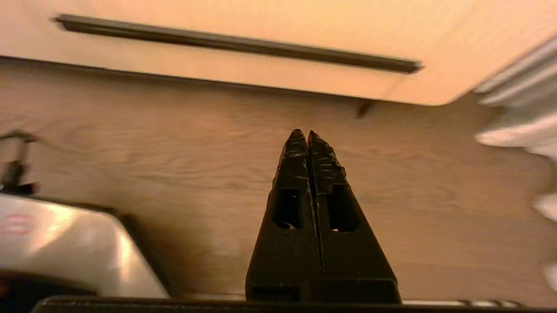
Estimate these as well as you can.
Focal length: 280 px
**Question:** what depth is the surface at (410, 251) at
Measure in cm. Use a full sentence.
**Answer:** The surface at (410, 251) is at a depth of 64.0 cm.

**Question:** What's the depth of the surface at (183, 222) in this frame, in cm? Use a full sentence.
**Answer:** The surface at (183, 222) has a depth from the camera of 62.5 cm.

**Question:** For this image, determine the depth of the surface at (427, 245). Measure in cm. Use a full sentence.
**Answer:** The depth at the surface at (427, 245) is 64.6 cm.

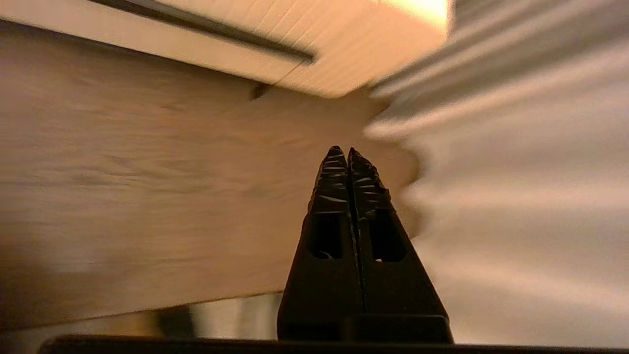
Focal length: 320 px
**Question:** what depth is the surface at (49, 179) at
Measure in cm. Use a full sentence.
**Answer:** The surface at (49, 179) is at a depth of 51.8 cm.

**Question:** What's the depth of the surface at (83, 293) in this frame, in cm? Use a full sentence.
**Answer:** The surface at (83, 293) has a depth from the camera of 52.2 cm.

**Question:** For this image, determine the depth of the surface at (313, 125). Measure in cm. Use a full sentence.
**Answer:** The depth at the surface at (313, 125) is 80.4 cm.

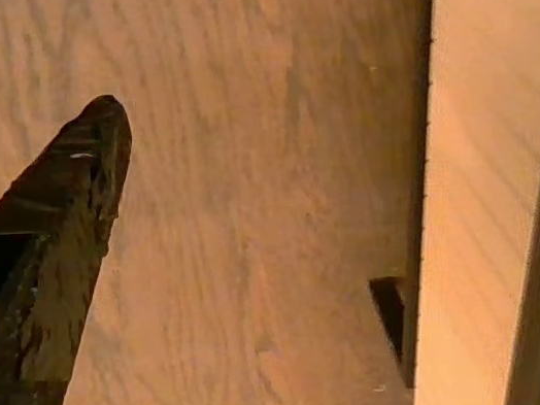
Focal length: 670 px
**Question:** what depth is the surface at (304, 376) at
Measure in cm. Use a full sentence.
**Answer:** The surface at (304, 376) is at a depth of 54.7 cm.

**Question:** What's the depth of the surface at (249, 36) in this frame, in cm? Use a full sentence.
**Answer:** The surface at (249, 36) has a depth from the camera of 38.2 cm.

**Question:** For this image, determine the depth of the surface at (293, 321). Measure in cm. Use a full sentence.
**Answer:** The depth at the surface at (293, 321) is 51.1 cm.

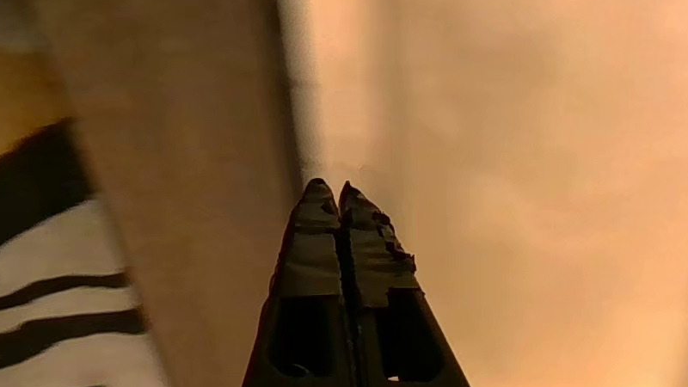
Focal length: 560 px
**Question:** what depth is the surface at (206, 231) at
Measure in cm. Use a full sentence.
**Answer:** The surface at (206, 231) is at a depth of 59.9 cm.

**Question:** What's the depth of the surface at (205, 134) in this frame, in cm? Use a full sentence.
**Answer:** The surface at (205, 134) has a depth from the camera of 55.0 cm.

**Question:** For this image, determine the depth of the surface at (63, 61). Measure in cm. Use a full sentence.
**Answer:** The depth at the surface at (63, 61) is 49.9 cm.

